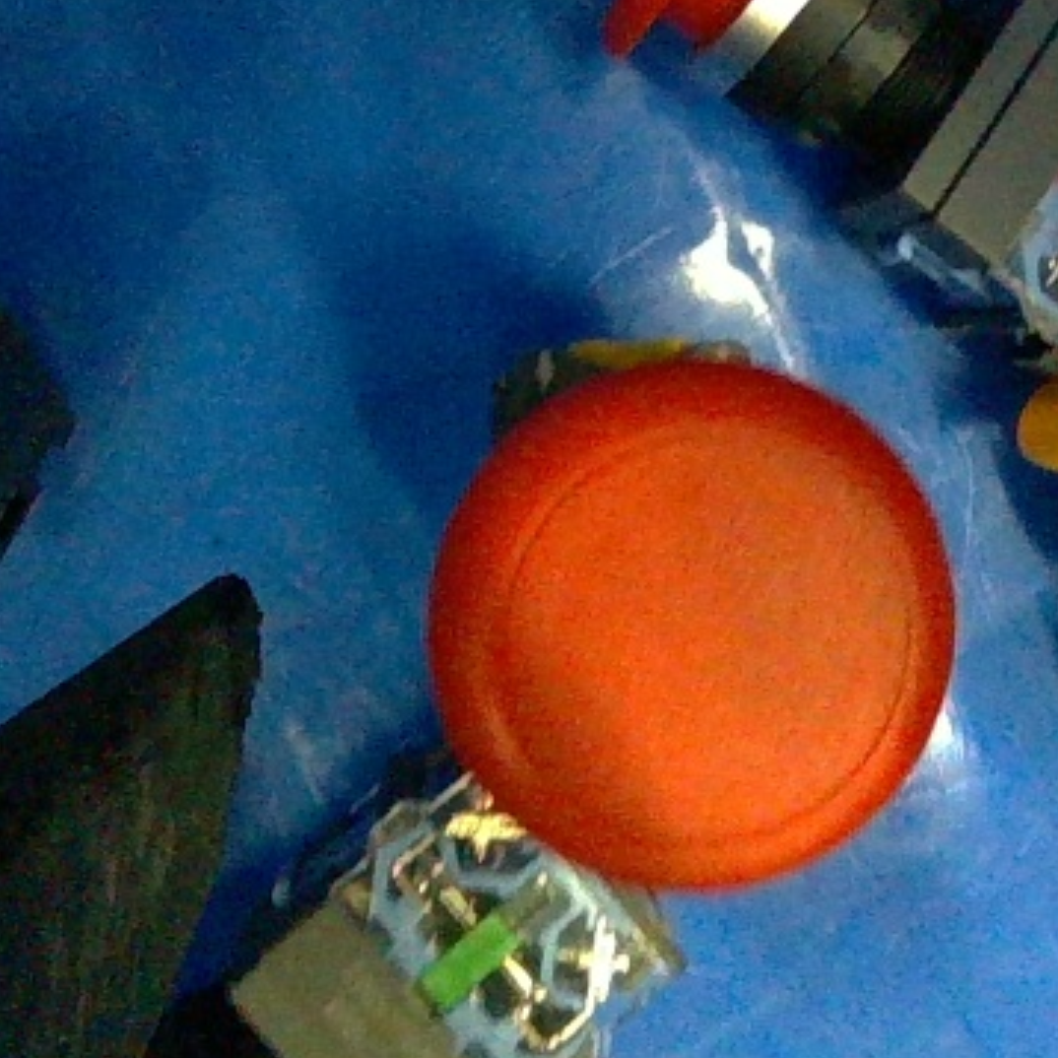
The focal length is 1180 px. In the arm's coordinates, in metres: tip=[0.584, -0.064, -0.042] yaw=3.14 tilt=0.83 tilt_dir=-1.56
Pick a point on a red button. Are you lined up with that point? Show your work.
Red button: at (693, 616)
Spot straight below the gripper: (737, 628)
Gap right in the picture ≈ -0.005 m
Gap up in the picture ≈ -0.001 m
Picture right, in the arm's axes = (cos(yaw), sin(yaw)) = (cos(3.14), sin(3.14)) = (-1.000, 0.002)
Picture up, in the arm's axes = (-sin(yaw), cos(yaw)) = (-0.002, -1.000)
Move = gap right × picture right + gap up × picture up = -0.005 × (-1.000, 0.002) + (-0.001) × (-0.002, -1.000) = (0.005, 0.001) m
Goal = tip + move = (0.584, -0.064) + (0.005, 0.001) = (0.589, -0.063) m
Distance to move = √(0.005² + 0.001²) = 0.005 m
Lined up (within 0.02 m)? 0.005 < 0.02, so yes
